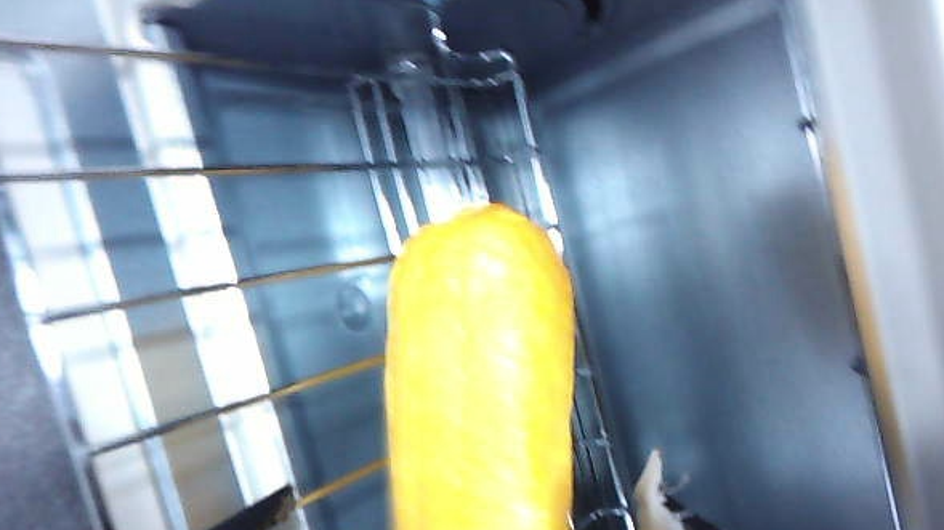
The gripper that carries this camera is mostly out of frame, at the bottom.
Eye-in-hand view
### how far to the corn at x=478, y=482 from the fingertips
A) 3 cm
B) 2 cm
B)

